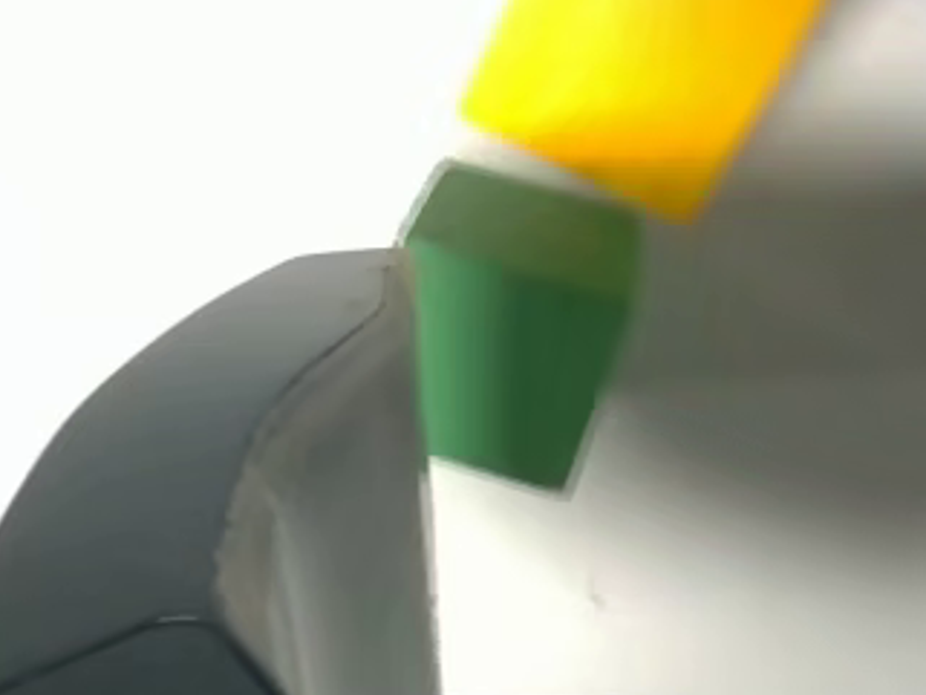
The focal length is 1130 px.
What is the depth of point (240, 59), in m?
0.216
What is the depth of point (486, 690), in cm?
28.0
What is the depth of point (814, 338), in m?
0.218
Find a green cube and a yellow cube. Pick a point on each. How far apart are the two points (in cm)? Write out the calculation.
Green cube: pixel (529, 269), depth ≈ 18.2 cm
Yellow cube: pixel (662, 10), depth ≈ 15.8 cm
Offset in the image plane ≈ 3.8 cm
Depth offset = 18.2 − 15.8 = 2.4 cm
Straight-line distance = √(offset in the image plane² + depth offset²) = √(3.8² + 2.4²) = 4.5 cm
